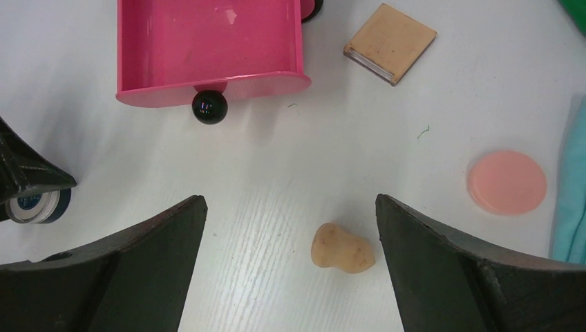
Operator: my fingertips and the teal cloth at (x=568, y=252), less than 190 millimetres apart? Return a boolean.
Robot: false
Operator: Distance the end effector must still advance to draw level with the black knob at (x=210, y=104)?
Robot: 121 millimetres
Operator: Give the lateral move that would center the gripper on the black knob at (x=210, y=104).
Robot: left by 67 millimetres
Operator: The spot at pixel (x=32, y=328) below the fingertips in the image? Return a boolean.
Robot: true
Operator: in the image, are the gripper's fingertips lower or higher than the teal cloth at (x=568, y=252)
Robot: higher
